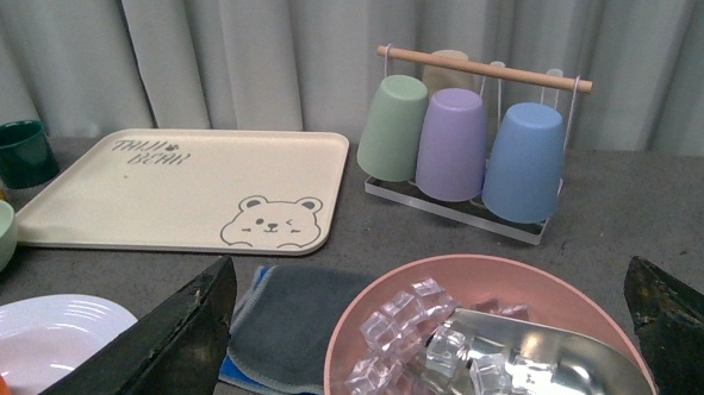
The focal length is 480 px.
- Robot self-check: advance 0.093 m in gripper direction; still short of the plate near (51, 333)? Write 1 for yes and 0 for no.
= 1
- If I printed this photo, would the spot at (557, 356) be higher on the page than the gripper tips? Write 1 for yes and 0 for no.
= 0
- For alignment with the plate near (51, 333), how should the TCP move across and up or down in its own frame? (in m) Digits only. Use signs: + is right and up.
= (-0.296, -0.266)
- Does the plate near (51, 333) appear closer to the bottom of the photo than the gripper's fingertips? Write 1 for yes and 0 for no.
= 1
